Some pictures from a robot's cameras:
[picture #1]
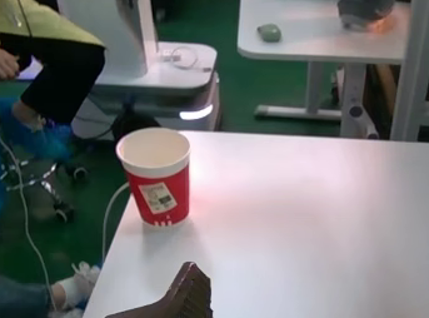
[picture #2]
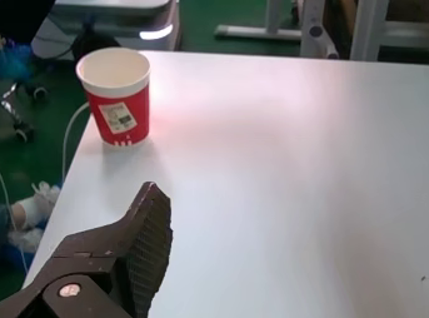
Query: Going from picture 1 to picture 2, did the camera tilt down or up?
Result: down
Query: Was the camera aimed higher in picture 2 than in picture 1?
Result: no
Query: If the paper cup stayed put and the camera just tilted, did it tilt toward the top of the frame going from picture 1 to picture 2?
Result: no
